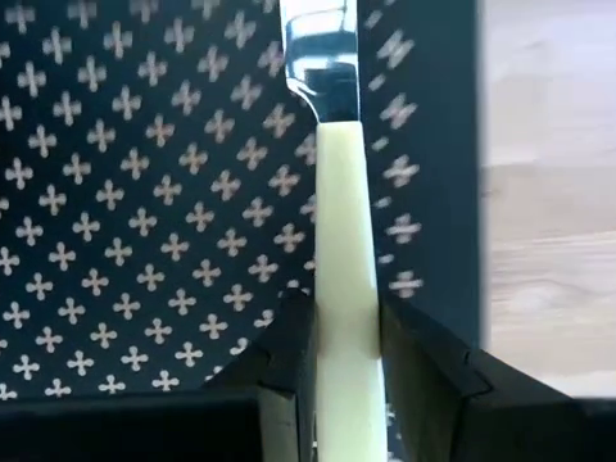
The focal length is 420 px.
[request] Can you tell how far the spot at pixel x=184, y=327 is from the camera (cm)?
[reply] Around 12.0 centimetres.
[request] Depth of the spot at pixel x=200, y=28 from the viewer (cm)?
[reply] 10.7 centimetres, roughly.
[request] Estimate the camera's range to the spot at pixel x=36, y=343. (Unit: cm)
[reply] About 12.0 centimetres.
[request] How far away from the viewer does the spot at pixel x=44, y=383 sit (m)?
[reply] 0.122 metres or so.
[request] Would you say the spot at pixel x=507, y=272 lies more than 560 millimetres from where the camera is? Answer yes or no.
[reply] no
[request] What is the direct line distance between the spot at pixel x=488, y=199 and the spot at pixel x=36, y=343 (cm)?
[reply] Estimated: 23.6 centimetres.
